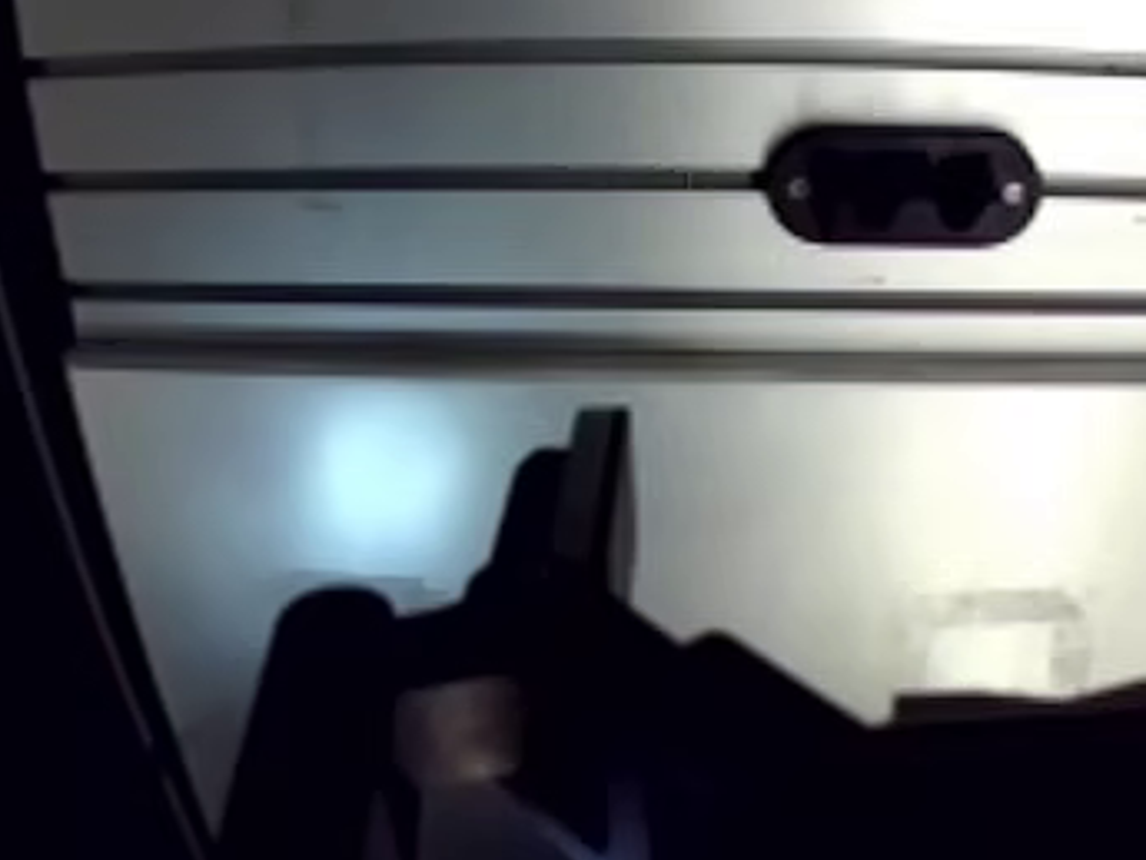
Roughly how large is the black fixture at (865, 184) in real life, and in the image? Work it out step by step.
Physical size: about 11.0 cm
Opposite edges: (755, 181), (1044, 189)
Size in the image = sqrt((1044 - 755)^2 + (189 - 181)^2) = 289 px
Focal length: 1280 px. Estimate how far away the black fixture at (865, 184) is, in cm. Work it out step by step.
Distance = focal length * physical size / size in the image = 1280 * 11.0 / 289 = 48.7 cm
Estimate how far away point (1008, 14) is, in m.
0.455
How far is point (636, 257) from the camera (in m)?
0.497
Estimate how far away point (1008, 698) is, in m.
0.575
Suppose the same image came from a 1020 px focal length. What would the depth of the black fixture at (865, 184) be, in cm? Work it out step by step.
Distance = focal length * physical size / size in the image = 1020 * 11.0 / 289 = 38.8 cm
